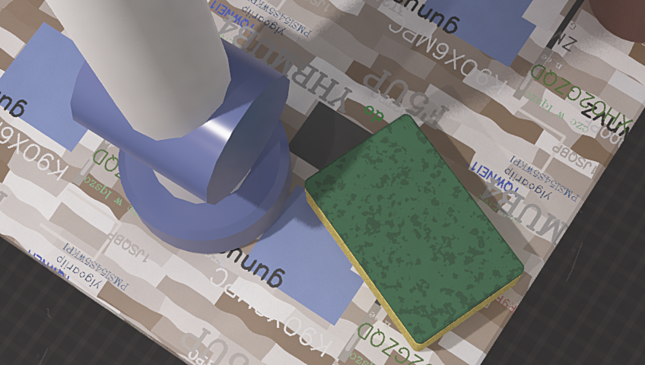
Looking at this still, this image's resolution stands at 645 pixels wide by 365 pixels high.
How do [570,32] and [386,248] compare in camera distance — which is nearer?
[386,248]

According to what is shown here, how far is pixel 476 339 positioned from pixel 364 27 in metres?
0.173

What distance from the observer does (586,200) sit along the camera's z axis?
1313 mm

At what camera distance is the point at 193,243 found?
0.627m

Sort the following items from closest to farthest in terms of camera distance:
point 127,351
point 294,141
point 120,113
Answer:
1. point 120,113
2. point 294,141
3. point 127,351

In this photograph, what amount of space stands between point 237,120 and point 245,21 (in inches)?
7.01

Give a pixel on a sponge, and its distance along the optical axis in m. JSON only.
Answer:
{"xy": [412, 232], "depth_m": 0.618}

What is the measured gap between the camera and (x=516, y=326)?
1.279 m

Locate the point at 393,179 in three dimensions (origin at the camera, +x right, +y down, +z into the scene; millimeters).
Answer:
(34, -1, 626)

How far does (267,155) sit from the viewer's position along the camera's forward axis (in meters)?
0.627

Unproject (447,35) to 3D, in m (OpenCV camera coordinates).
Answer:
(0.065, -0.077, 0.679)

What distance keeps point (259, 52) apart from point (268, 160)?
0.079 meters

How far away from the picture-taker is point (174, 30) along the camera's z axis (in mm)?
427

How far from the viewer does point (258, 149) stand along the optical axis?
0.570 metres

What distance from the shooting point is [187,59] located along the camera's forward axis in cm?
45.5

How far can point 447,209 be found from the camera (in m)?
0.621

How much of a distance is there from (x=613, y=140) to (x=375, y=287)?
0.485 feet

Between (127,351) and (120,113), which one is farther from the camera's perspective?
(127,351)
